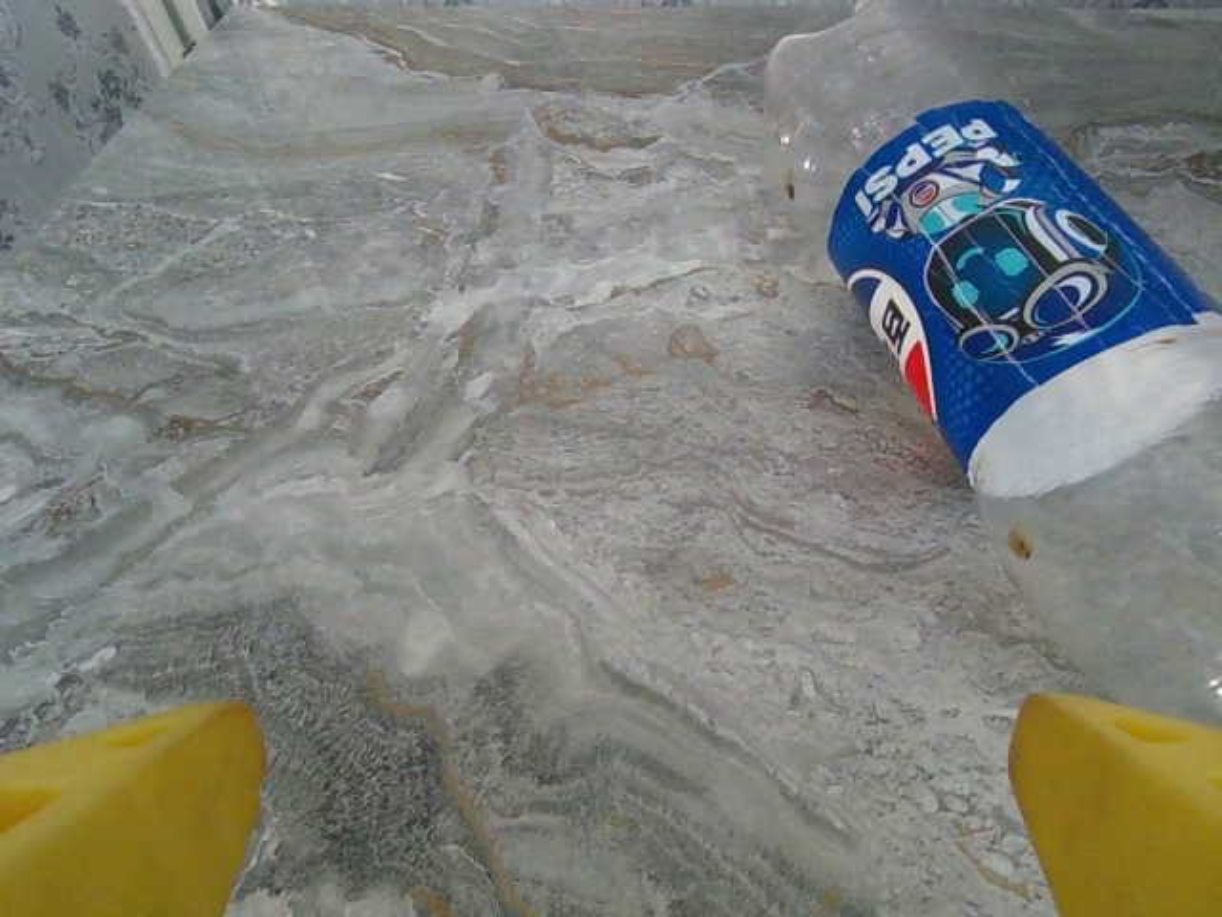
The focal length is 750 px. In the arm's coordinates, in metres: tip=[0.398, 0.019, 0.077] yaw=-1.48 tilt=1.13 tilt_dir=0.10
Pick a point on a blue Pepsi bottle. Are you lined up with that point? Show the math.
Blue Pepsi bottle: pixel (993, 249)
Going straight down, the gripper lands at: (637, 848)
Error right in the image ≈ 0.078 m
Error up in the image ≈ 0.103 m
Image right, in the arm's axes = (cos(yaw), sin(yaw)) = (cos(-1.48), sin(-1.48)) = (0.091, -0.996)
Image up, in the arm's axes = (-sin(yaw), cos(yaw)) = (0.996, 0.091)
Move = error right * image right + error up * image up = 0.078 * (0.091, -0.996) + 0.103 * (0.996, 0.091) = (0.110, -0.068) m
New position = tip + move = (0.398, 0.019) + (0.110, -0.068) = (0.508, -0.049) m
Distance to move = sqrt(0.110^2 + (-0.068)^2) = 0.129 m
Lined up (within 0.02 m)? 0.129 >= 0.02, so no
